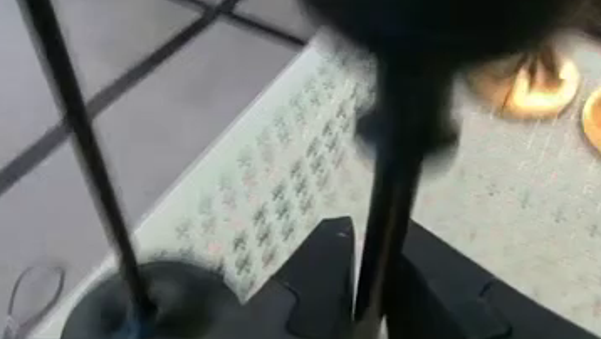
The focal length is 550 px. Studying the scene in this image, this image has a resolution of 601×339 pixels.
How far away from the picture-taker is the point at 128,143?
5.139ft

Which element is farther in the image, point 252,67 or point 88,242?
point 252,67

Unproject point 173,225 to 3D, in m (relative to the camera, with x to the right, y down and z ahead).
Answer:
(-0.054, 0.024, 0.235)

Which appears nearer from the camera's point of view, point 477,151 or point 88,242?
point 477,151

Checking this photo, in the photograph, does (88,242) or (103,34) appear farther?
(103,34)

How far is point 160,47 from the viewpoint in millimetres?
1868

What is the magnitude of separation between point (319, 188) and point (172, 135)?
1393 millimetres

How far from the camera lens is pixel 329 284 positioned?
2.90 inches

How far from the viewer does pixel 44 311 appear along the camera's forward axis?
4.082 ft

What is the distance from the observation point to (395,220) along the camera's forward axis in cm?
8.2

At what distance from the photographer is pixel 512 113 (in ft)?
0.94

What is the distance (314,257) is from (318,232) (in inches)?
0.47

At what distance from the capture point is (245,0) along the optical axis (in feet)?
6.69

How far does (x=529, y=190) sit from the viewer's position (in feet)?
0.83

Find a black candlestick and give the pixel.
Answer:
[386,173]

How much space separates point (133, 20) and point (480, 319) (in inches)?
82.07

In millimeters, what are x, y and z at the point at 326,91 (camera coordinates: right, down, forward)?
(14, -43, 294)
